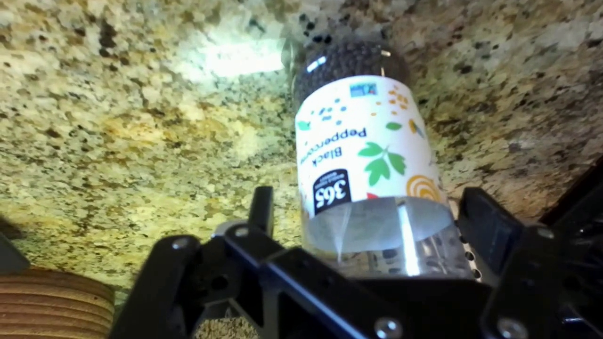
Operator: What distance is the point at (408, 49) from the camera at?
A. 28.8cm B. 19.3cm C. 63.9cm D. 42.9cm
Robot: B
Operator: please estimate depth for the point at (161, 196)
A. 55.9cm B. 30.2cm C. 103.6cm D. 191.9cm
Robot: B
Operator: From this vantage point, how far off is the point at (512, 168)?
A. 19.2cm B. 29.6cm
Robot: B
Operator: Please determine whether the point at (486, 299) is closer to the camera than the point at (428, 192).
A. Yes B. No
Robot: A
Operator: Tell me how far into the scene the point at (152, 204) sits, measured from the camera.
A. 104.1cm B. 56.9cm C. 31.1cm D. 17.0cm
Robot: C
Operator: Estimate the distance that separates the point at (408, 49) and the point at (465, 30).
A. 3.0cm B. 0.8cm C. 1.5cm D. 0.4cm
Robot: A
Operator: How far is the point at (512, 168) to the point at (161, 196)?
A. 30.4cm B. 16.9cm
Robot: A
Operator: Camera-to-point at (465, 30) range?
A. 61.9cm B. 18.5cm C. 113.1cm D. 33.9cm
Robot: B
